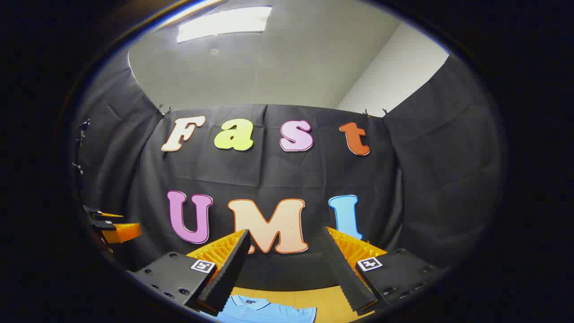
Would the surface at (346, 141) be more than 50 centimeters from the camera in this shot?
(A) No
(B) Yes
(B)
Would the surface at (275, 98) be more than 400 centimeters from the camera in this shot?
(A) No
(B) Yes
(A)
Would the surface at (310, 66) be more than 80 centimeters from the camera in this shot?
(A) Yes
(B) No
(A)
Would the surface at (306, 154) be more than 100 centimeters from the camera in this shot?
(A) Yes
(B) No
(B)
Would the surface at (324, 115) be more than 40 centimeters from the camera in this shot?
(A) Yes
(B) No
(A)
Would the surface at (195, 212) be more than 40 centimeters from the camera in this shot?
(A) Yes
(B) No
(A)
